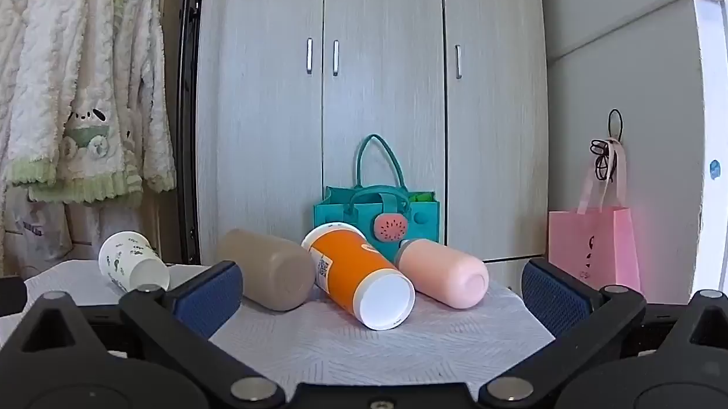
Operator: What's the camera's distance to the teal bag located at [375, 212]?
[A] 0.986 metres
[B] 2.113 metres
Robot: A
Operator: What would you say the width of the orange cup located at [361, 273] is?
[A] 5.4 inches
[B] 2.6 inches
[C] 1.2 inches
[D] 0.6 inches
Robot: B
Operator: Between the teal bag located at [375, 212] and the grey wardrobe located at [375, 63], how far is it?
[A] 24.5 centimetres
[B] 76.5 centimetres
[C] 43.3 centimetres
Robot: C
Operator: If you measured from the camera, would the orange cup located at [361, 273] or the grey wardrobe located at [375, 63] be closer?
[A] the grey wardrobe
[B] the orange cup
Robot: B
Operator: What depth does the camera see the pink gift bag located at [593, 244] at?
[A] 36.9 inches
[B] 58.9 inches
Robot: A
